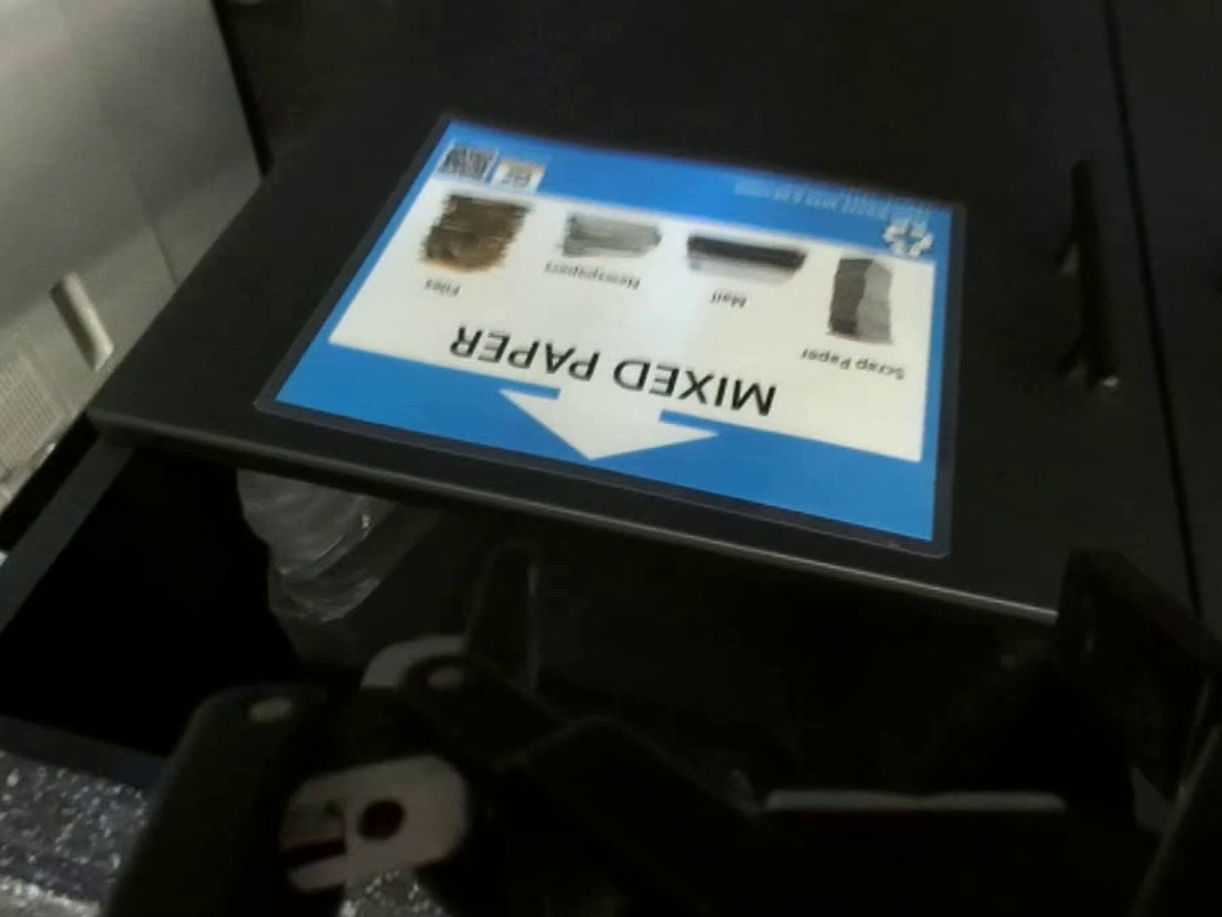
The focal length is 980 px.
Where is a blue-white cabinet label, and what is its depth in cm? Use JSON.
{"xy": [645, 337], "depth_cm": 44.8}
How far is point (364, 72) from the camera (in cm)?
58.6
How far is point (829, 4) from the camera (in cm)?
65.9
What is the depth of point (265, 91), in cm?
109.4
